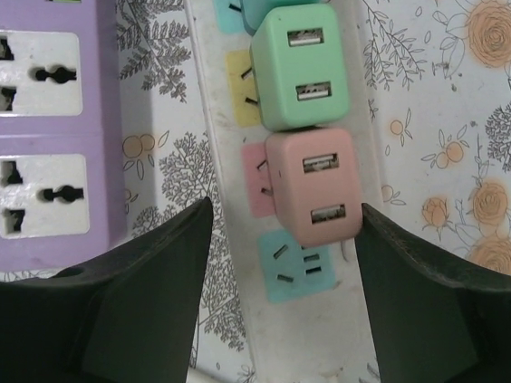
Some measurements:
To put the white power strip at pixel x=313, y=337 at the pink plug at pixel x=313, y=172, which way in the frame must it move? Answer with up or down. Up.
quick one: gripper goes right, does it move away from the white power strip at pixel x=313, y=337? Yes or no? No.
Quick check: is the gripper on the right side of the pink plug at pixel x=313, y=172? Yes or no? No.
does moving the white power strip at pixel x=313, y=337 to the pink plug at pixel x=313, y=172 mean bringing it closer to the camera or farther from the camera? Closer.
